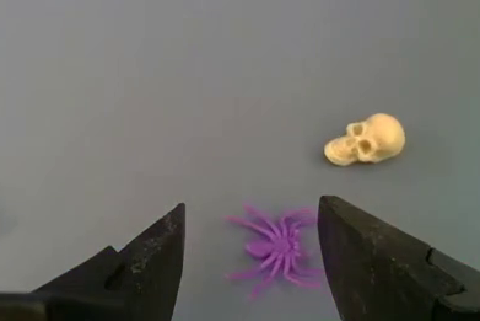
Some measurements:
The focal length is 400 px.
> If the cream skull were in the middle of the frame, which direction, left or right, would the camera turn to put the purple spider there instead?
left
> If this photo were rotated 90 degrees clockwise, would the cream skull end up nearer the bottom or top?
bottom
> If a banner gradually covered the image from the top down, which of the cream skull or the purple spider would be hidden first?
the cream skull
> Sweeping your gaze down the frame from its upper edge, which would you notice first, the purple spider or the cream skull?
the cream skull
